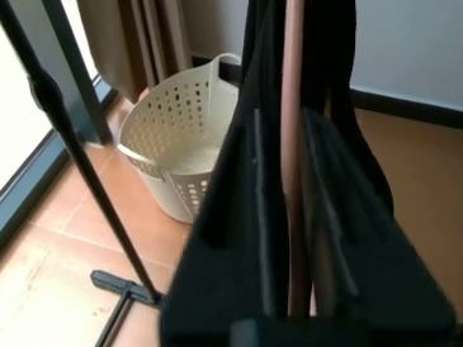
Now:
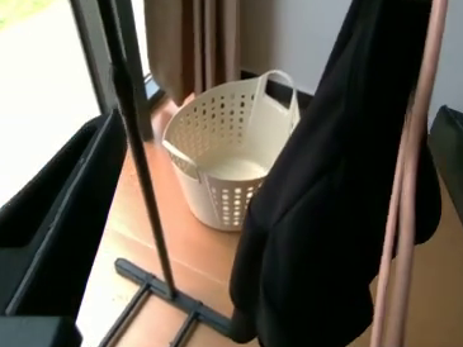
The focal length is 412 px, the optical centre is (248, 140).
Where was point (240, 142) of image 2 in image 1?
[202, 131]
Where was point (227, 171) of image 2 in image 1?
[193, 163]
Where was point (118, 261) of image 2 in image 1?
[94, 273]
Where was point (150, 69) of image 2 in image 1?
[97, 69]
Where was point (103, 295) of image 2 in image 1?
[85, 312]
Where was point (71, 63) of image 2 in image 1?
[9, 76]
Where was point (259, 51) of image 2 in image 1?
[207, 34]
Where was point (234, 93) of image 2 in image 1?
[187, 82]
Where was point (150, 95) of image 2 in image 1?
[102, 97]
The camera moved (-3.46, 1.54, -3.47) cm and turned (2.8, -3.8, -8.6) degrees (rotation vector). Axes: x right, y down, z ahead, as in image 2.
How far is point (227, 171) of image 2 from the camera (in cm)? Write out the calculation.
Match in image 1: (193, 163)
Lens distortion: small
Corrected for the turn = (193, 163) rotated by (-2.8, 3.8, 8.6) degrees = (216, 177)
Parallax in x = 216 − 227 = -11 px
Pixels from centre = 216 − 248 = -32 px
Depth = (focal length × move right − pixels from centre × move ahead) / parallax = (412 × (-3.46) − (-32) × (-3.47)) / (-11) = (-1425.52 − 111.04) / (-11) = -1536.56 / (-11) = 139.7 cm
